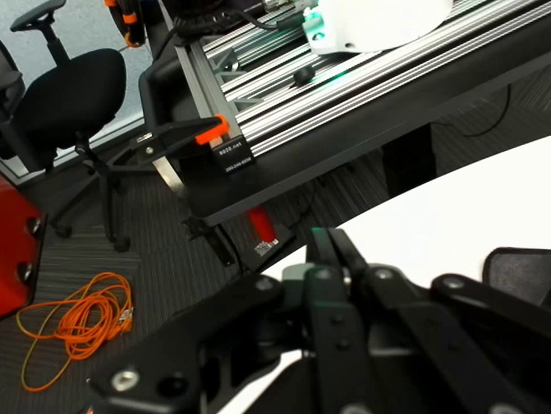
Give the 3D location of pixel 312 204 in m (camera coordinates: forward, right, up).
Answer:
(1.502, 0.129, 0.007)

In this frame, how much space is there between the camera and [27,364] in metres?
1.43

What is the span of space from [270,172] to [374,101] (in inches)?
5.52

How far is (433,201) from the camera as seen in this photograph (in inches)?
18.75

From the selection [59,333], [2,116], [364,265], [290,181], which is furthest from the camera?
[59,333]

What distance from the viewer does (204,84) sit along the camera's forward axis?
0.55m

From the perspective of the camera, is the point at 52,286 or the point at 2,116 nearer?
the point at 2,116

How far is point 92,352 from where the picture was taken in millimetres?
1384

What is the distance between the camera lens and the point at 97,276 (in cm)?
159.1

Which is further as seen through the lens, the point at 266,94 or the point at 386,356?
the point at 266,94

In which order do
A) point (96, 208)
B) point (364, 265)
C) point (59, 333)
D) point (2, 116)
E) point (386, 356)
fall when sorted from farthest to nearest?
point (96, 208) > point (59, 333) > point (2, 116) > point (364, 265) > point (386, 356)

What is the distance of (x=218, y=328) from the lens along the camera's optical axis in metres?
0.10

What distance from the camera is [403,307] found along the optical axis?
10.4 cm

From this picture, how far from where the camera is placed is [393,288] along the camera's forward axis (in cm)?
12.1

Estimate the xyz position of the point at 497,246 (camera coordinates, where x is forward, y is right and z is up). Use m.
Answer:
(0.418, 0.212, -0.038)

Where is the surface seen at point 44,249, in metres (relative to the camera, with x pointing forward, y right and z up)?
(1.823, -1.033, -0.191)

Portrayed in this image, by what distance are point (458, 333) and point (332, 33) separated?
44.4cm

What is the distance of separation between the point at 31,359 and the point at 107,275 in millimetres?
377

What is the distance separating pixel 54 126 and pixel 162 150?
3.915 ft

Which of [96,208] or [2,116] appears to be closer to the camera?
[2,116]

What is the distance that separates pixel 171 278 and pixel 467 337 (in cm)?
148.6

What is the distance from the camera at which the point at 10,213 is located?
1738 mm

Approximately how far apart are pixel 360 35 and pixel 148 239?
1381 mm
